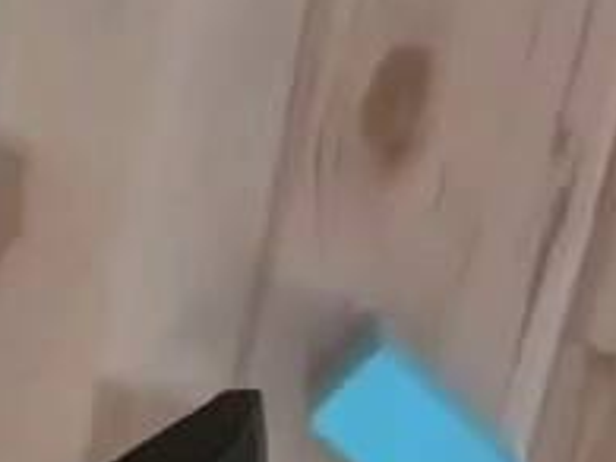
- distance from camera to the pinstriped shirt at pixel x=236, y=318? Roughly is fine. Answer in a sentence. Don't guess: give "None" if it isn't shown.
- None
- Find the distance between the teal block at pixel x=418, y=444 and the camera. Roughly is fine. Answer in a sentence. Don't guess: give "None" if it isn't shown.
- The camera is 29 centimetres from the teal block at pixel x=418, y=444.
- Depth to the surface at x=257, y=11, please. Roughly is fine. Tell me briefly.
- Somewhere near 30 centimetres.
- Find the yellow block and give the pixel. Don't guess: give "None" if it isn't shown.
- None
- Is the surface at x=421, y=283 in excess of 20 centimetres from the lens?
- yes
